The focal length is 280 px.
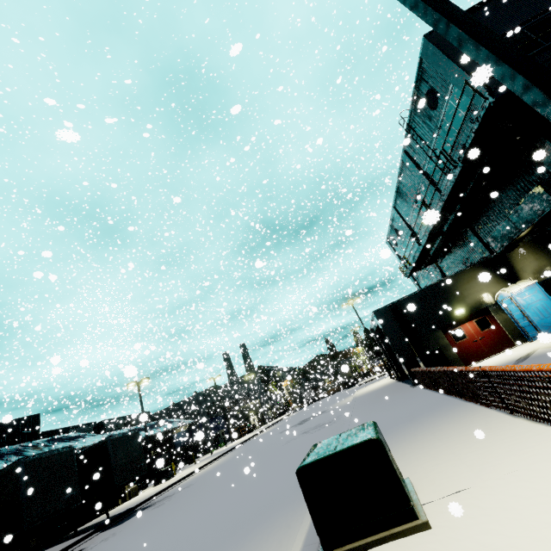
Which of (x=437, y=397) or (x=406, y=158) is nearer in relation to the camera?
(x=437, y=397)

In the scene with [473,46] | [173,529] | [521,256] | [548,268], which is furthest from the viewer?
[521,256]

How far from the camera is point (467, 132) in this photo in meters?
14.6

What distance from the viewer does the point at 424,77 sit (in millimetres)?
15602

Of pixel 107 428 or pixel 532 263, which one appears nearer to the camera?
pixel 532 263

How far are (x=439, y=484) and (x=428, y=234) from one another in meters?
15.6

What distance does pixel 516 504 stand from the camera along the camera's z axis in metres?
3.10

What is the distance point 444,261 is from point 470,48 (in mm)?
24635

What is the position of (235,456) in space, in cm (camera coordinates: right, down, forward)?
(-349, 1579, 2400)

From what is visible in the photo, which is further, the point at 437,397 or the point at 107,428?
the point at 107,428

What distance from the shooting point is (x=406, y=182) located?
2348 cm

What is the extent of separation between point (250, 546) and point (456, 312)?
53.5ft

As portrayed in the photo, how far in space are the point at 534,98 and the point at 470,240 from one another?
19.4 meters

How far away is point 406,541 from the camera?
10.8 ft

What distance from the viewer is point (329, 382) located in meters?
73.5

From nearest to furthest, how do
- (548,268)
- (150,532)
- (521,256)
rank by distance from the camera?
(150,532) → (548,268) → (521,256)

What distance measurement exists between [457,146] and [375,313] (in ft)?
35.5

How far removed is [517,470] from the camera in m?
3.72

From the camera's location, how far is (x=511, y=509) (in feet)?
10.1

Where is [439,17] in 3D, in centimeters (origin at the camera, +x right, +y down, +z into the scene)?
(179, -281, 300)

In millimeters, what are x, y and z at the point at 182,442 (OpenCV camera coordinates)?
(-17143, 30858, 51031)

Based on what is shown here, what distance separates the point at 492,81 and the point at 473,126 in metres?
4.58

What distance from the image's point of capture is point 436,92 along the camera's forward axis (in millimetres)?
15234
